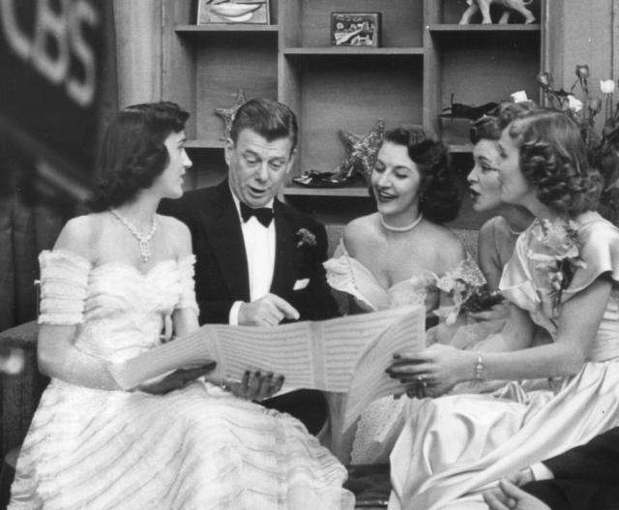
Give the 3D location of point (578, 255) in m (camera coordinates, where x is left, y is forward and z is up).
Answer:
(-0.49, 1.88, 0.00)

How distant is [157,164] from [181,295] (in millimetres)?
247

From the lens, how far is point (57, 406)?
1.96 meters

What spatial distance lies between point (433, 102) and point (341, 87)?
0.59 ft

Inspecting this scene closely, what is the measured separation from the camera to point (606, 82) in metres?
1.85

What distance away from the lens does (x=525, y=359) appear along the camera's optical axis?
6.33ft

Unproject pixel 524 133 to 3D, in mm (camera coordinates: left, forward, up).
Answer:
(-395, 1911, 224)

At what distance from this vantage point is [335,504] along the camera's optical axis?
1999mm

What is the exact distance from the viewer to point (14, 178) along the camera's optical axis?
70.9 inches

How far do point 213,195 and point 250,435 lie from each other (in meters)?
0.47

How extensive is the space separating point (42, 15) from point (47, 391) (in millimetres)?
674

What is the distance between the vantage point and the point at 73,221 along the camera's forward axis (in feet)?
6.21

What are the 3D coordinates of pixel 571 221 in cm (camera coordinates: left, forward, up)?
(-47, 189, 6)

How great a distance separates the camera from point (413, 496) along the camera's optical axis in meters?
1.93

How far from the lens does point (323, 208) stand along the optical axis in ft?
6.57

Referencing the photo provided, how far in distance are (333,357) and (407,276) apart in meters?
0.26

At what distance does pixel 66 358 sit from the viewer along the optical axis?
1930 mm

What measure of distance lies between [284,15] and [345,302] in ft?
1.82
